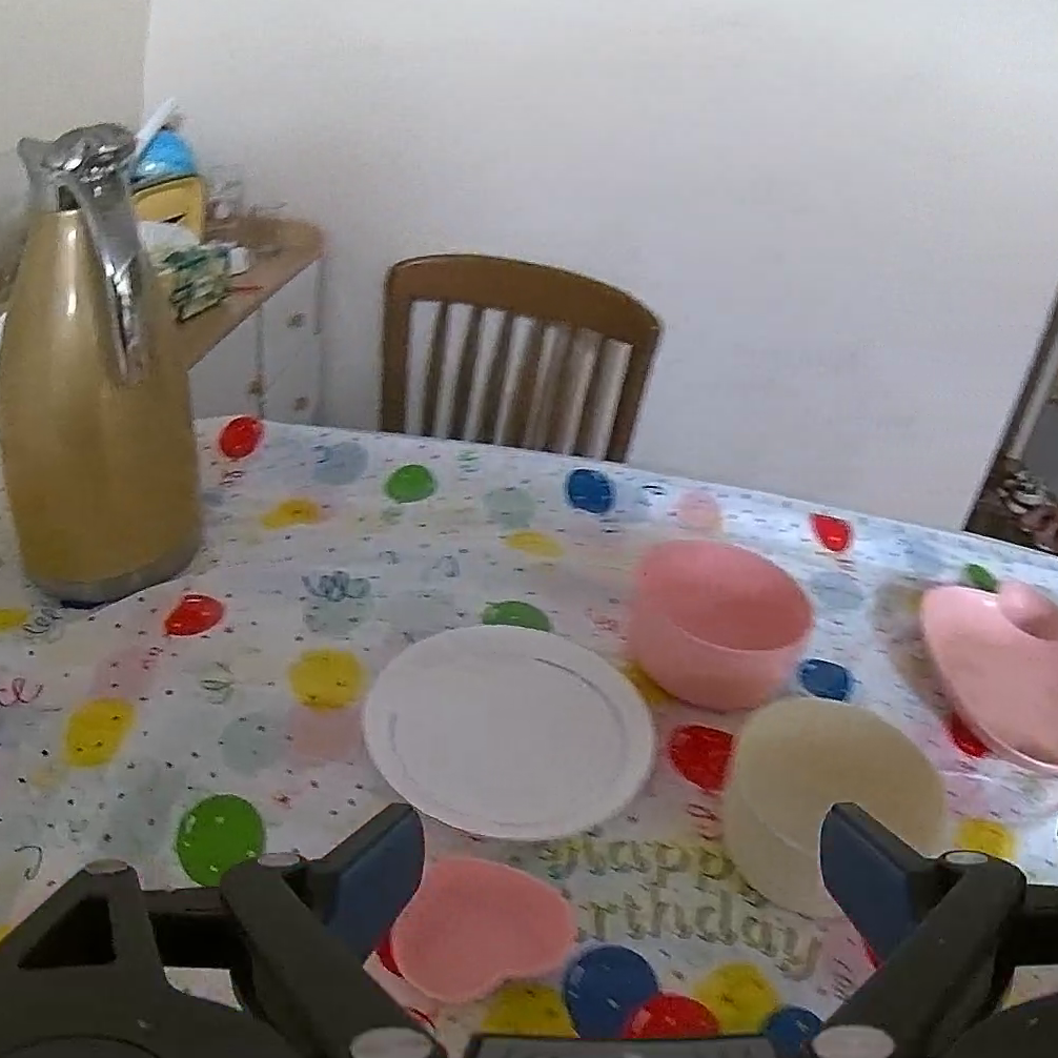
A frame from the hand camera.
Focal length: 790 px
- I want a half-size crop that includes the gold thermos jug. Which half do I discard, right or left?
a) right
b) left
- a) right
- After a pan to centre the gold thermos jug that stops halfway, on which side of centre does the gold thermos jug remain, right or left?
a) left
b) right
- a) left
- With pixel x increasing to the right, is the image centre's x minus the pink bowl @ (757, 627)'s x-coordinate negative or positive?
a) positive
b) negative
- b) negative
